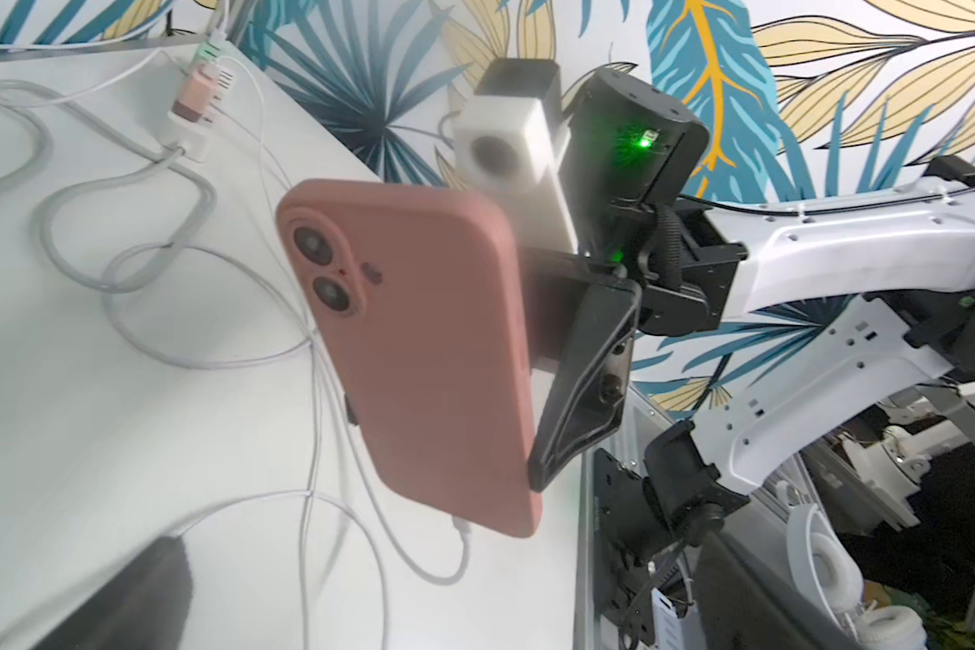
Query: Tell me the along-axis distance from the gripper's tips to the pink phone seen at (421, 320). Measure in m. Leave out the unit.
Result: 0.073
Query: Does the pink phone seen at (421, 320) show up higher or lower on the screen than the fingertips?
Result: higher
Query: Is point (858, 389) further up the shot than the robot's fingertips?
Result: yes
